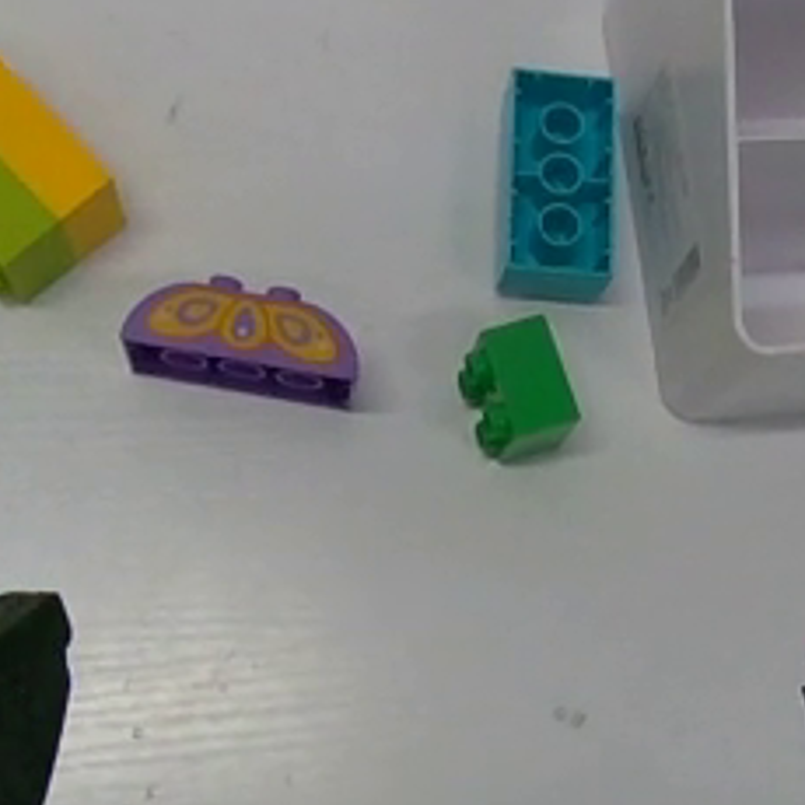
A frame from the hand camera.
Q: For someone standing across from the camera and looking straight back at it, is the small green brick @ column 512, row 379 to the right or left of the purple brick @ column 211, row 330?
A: left
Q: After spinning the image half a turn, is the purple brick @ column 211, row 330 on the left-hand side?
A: no
